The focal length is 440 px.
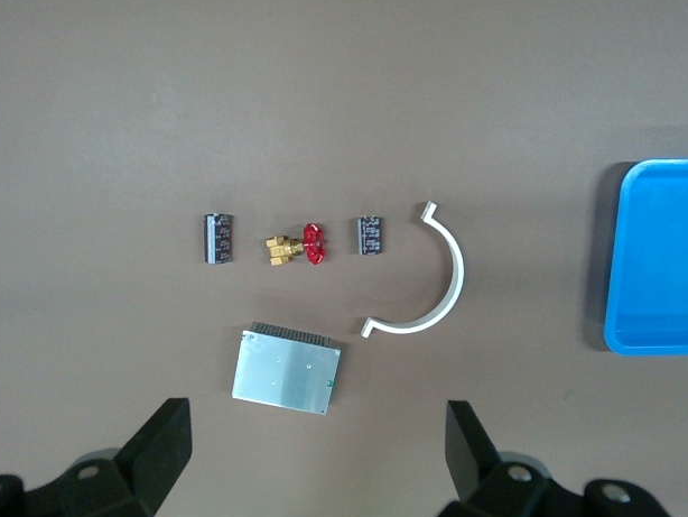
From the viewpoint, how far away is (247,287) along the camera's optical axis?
1.936ft

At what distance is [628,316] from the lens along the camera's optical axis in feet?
1.983

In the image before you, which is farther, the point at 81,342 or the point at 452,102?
the point at 81,342

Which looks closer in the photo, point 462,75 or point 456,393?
point 462,75

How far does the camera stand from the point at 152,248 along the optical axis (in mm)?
577

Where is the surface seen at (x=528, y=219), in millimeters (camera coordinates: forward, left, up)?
(579, -247, 52)

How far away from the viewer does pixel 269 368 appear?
572mm

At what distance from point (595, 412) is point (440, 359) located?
251mm

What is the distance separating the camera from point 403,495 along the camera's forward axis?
2.151 ft

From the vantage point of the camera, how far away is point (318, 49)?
21.02 inches

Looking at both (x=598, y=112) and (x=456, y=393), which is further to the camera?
(x=456, y=393)

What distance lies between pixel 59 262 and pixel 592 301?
730 mm

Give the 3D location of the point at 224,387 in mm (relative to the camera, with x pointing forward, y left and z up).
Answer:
(617, 170, -184)

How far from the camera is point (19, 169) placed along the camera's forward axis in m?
0.553

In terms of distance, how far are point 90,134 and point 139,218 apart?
0.119 meters

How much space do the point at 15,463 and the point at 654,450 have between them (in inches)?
37.51

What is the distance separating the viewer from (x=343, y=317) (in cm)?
60.0

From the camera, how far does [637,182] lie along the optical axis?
56.8cm

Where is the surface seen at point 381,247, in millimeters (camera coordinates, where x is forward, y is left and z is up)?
(582, -50, 15)

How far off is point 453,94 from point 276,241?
292 millimetres

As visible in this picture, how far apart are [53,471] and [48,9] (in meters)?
0.629
